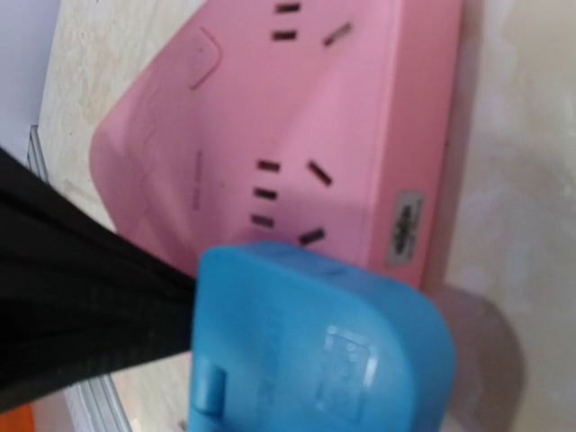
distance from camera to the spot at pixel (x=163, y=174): 12.6 cm
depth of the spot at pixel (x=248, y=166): 10.3 cm
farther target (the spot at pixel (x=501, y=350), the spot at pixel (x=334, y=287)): the spot at pixel (x=501, y=350)
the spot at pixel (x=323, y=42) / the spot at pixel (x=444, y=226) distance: 5.1 cm
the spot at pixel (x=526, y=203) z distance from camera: 8.9 cm
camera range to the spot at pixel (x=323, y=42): 8.9 cm
